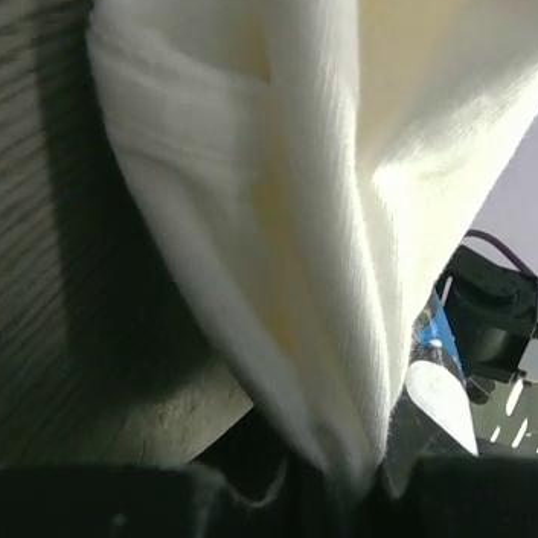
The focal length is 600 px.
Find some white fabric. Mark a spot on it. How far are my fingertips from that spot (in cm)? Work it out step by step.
Where the fingertips would meet: at (338, 358), depth ≈ 14.9 cm
White fabric: at (322, 84), depth ≈ 6.9 cm
Ahead = object depth − fingertip depth = 6.9 − 14.9 = -8.0 cm
Right of the fingertips ≈ 0.0 cm
Down from the fingertips ≈ -4.1 cm
Distance = √(ahead² + right² + down²) = √((-8.0)² + 0.0² + (-4.1)²) = 9.0 cm
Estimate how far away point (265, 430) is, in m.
0.09
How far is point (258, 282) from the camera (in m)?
0.08
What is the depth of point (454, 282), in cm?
45.2
